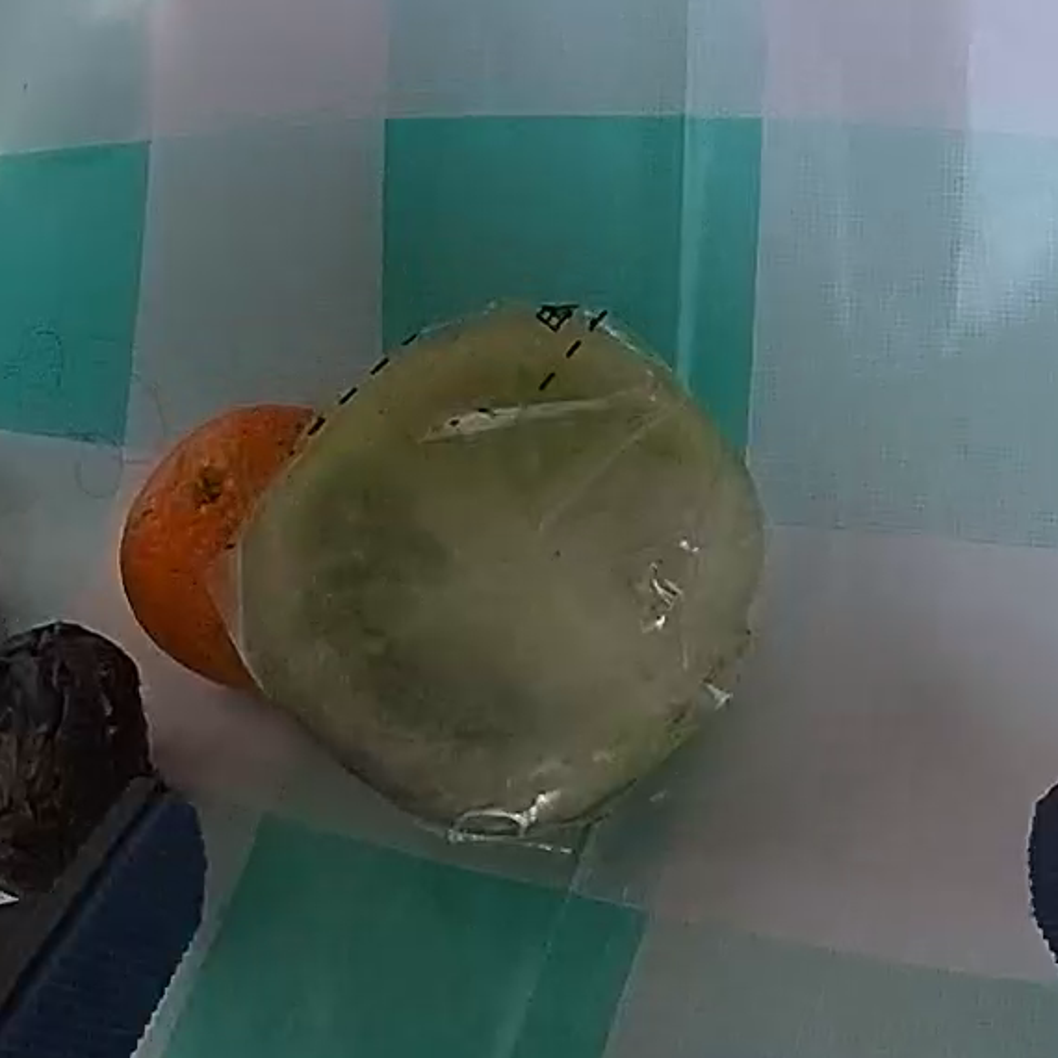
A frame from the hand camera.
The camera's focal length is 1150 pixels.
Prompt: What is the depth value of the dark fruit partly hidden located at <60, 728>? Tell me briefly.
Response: Maybe 13.7 cm.

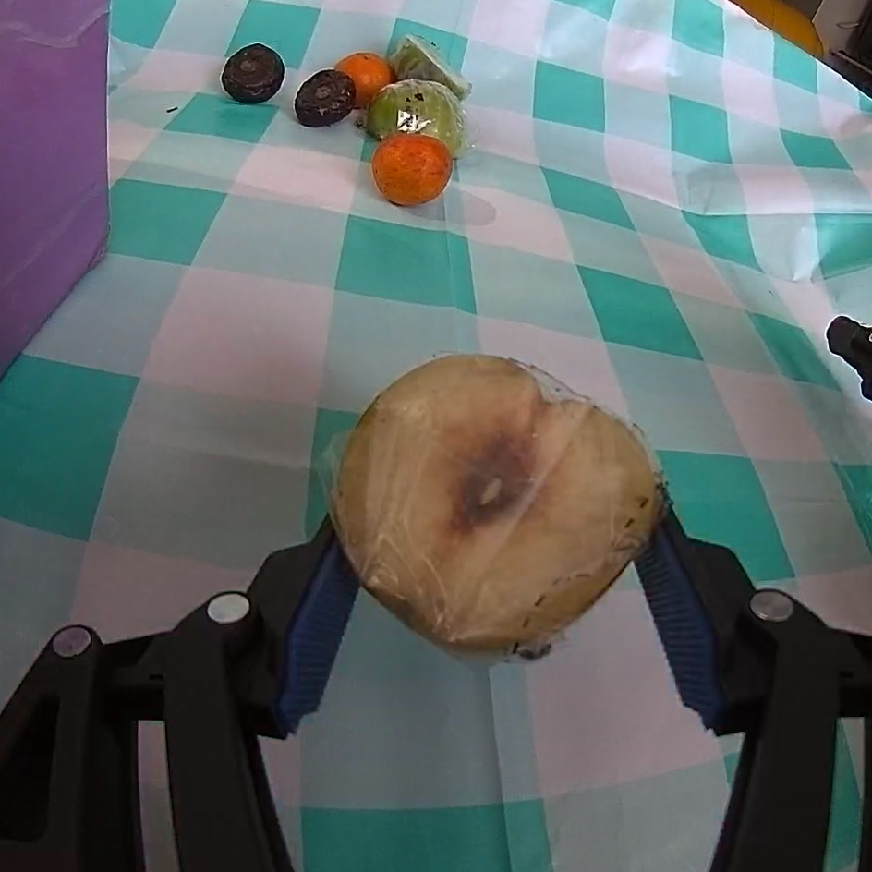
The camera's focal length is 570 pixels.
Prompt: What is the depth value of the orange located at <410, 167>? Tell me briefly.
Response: Maybe 24.5 cm.

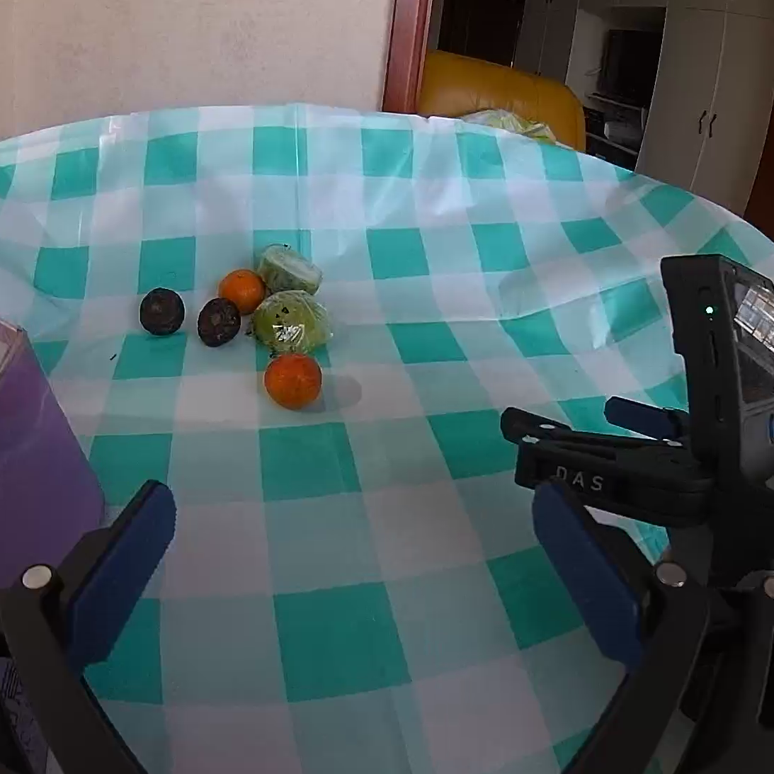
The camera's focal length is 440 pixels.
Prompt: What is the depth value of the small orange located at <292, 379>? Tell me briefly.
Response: Maybe 27.4 cm.

